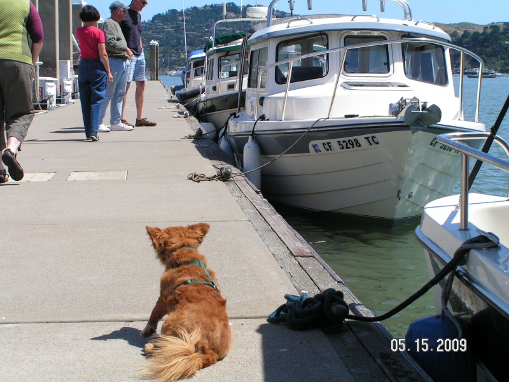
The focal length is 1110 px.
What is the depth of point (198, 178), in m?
8.534
